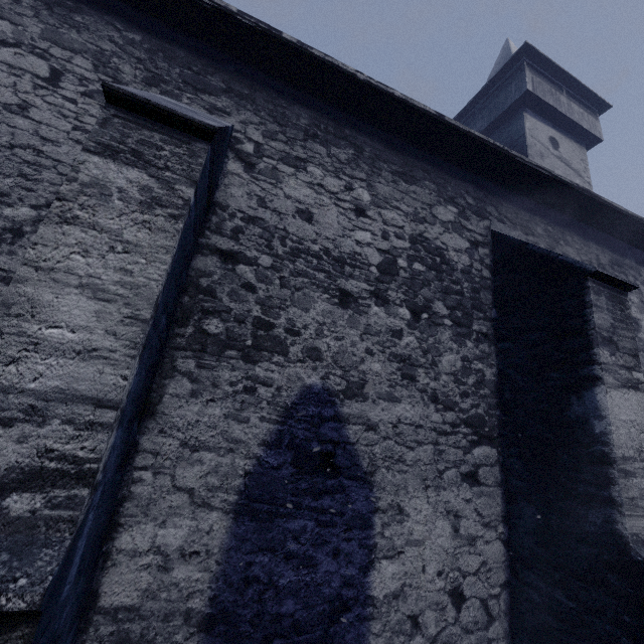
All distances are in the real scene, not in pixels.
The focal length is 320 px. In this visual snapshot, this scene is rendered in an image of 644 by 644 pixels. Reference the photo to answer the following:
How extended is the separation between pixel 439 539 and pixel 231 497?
6.69ft

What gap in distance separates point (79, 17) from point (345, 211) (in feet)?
10.4

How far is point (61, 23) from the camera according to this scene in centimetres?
304

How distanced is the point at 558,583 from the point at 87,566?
3713mm

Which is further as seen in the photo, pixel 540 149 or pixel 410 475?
pixel 540 149

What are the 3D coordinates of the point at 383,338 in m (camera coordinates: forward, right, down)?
(3.45, 0.66, 0.18)

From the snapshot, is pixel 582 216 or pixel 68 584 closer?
pixel 68 584

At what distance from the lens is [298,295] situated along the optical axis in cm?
321

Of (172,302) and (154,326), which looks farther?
(172,302)

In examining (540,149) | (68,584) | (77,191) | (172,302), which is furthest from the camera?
(540,149)

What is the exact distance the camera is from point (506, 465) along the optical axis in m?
3.58

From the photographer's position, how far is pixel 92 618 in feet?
6.80

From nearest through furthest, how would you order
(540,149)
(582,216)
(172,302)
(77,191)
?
(77,191) → (172,302) → (582,216) → (540,149)

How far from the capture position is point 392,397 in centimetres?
330

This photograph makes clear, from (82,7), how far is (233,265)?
2.97 meters

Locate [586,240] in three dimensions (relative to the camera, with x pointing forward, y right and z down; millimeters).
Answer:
(5465, 4483, -1375)

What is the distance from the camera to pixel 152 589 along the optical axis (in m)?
2.22

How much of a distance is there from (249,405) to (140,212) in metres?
1.67

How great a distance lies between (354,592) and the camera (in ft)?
8.82

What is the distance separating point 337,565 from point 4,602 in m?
2.27

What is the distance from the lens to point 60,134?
109 inches

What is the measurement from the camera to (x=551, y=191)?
4961 mm

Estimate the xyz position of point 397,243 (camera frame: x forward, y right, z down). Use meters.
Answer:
(3.88, 0.92, -0.95)
